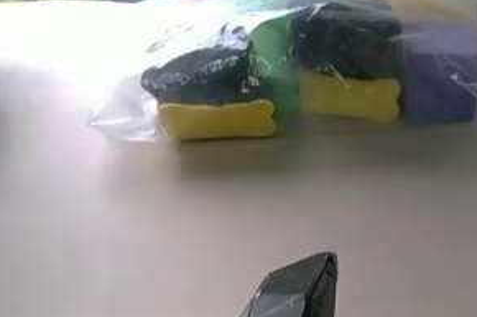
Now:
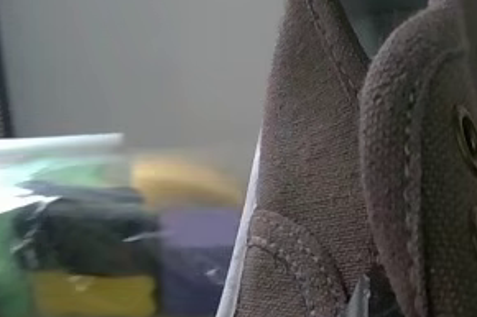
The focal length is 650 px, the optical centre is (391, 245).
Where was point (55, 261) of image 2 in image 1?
[326, 60]
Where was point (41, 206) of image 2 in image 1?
[315, 9]
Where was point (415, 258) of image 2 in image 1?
moved
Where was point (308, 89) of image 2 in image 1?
out of view
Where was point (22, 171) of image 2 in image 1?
out of view
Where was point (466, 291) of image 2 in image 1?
moved
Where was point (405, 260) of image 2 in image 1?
moved
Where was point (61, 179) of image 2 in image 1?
out of view
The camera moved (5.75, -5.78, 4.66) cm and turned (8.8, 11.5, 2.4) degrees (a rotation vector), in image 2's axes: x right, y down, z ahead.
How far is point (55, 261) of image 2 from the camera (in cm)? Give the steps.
In image 1: (326, 60)
Lens distortion: small
With the camera's turn undone = (326, 60) rotated by (-8.8, -11.5, -2.4) degrees = (188, 165)
Disparity in x = 188 - 55 = 133 px
Pixels from centre = 188 - 391 = -203 px
Depth = (focal length * move right - pixels from centre * move ahead) / disparity = (650 * 5.75 - (-203) * 4.66) / 133 = (3737.5 - (-945.98)) / 133 = 4683.48 / 133 = 35.2 cm
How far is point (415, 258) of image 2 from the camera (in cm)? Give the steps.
In image 1: it moved, so can't triangulate
Depth: about 7.0 cm
